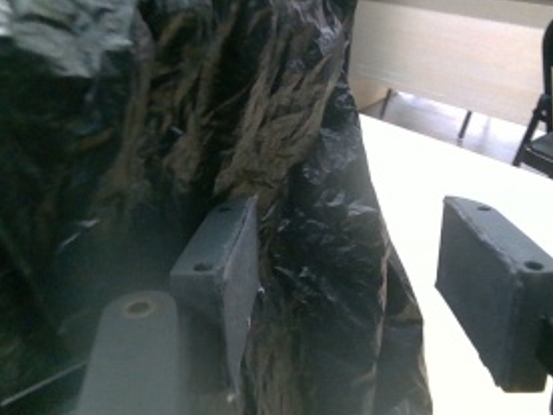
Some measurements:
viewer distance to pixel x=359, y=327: 0.157 metres.
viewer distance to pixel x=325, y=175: 0.136 metres.
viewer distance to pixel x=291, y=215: 0.141 metres.
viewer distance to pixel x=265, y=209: 0.124 metres.
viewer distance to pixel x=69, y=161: 0.075 metres.
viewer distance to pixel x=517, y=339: 0.070 metres.
